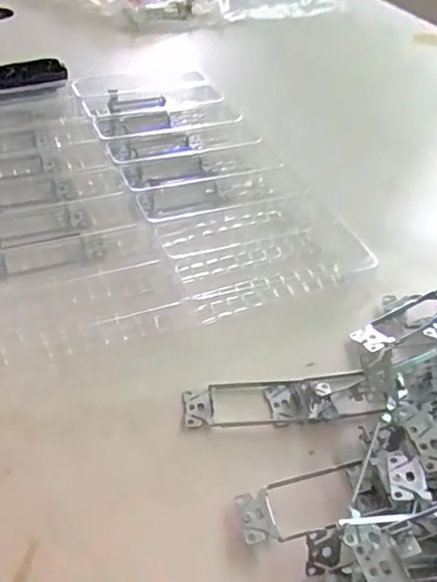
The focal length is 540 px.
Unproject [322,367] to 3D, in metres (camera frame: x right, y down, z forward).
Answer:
(0.079, 0.058, 0.404)

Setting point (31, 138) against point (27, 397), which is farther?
point (31, 138)

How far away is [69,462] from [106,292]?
0.160m

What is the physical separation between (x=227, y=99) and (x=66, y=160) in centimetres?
42.8

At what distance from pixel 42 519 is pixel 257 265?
27.9cm

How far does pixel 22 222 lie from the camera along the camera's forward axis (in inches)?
19.77

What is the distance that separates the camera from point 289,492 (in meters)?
0.326

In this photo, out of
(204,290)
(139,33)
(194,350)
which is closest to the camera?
(194,350)

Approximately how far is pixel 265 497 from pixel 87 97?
1.718 feet

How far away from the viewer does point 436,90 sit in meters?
0.946

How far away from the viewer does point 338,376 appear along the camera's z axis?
0.396 metres

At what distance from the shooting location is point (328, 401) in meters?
0.377

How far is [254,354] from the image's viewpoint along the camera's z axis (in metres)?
0.408

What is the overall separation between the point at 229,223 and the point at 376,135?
58.9cm

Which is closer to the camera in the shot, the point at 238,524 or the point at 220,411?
the point at 238,524

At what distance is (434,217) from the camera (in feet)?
3.374

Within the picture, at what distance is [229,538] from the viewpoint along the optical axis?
12.12 inches

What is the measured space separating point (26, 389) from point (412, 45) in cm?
84.5

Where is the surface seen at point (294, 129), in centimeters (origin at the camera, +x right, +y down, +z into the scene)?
(13.9, -29.5, 101.9)

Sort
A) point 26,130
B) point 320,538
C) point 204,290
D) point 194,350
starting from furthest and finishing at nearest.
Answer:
point 26,130, point 204,290, point 194,350, point 320,538

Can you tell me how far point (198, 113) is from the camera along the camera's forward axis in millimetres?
686

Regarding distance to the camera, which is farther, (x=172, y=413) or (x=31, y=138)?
(x=31, y=138)

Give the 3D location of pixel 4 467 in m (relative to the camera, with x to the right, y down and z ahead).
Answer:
(-0.134, 0.111, 0.325)
